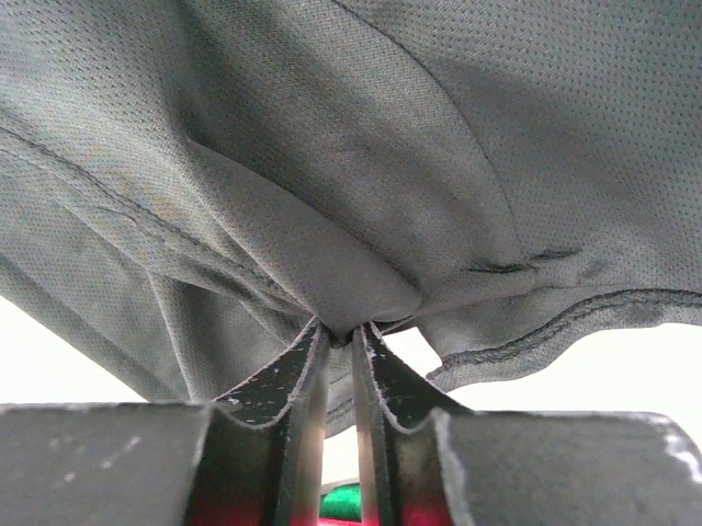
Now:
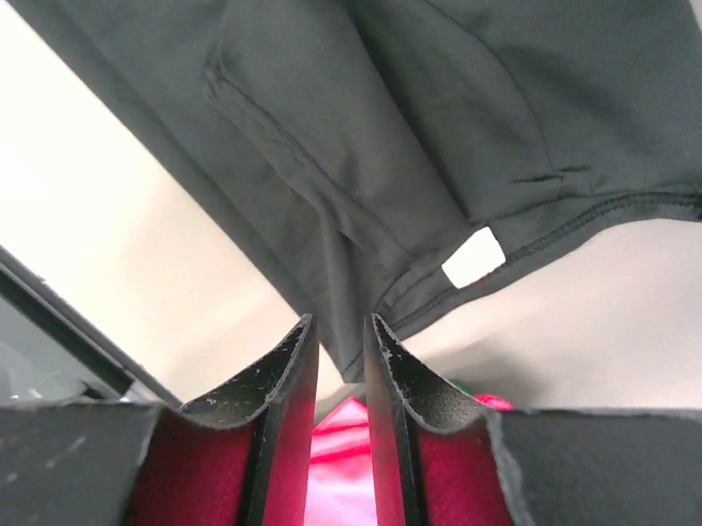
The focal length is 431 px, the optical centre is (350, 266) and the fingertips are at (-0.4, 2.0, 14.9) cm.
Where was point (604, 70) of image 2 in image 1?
[615, 114]
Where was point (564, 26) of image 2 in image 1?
[547, 33]
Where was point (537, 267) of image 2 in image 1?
[485, 380]
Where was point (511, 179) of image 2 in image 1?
[460, 265]
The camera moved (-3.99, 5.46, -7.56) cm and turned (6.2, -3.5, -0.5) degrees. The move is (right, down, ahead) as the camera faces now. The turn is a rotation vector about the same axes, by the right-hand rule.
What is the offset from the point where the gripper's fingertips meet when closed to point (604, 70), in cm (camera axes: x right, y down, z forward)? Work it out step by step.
Same point in image 1: (615, 114)
Lens distortion: small
With the camera's turn undone = (615, 114) rotated by (-6.2, 3.5, 0.5) degrees = (645, 162)
Shift in y = 162 - 70 = 92 px
Pixels from centre = 162 - 266 = -104 px
Depth = (focal length * move down - pixels from centre * move ahead) / shift = (431 * 5.46 - (-104) * (-7.56)) / 92 = (2353.26 - 786.24) / 92 = 1567.02 / 92 = 17.0 cm
Right of the camera ≈ 10.2 cm
Down from the camera ≈ -7.9 cm
Offset = (right, down, depth) - fingertips = (10.2, -7.9, 17.0) - (-0.4, 2.0, 14.9) = (10.6, -9.9, 2.1) cm
Is that point where the fingertips would close? no
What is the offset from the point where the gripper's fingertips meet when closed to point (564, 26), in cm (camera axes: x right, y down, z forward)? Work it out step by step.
Same point in image 1: (547, 33)
Lens distortion: small
With the camera's turn undone = (547, 33) rotated by (-6.2, 3.5, 0.5) degrees = (571, 86)
Shift in y = 86 - 26 = 60 px
Pixels from centre = 86 - 266 = -180 px
Depth = (focal length * move down - pixels from centre * move ahead) / shift = (431 * 5.46 - (-180) * (-7.56)) / 60 = (2353.26 - 1360.8) / 60 = 992.46 / 60 = 16.5 cm
Right of the camera ≈ 8.3 cm
Down from the camera ≈ -9.3 cm
Offset = (right, down, depth) - fingertips = (8.3, -9.3, 16.5) - (-0.4, 2.0, 14.9) = (8.7, -11.3, 1.6) cm
Is that point where the fingertips would close? no
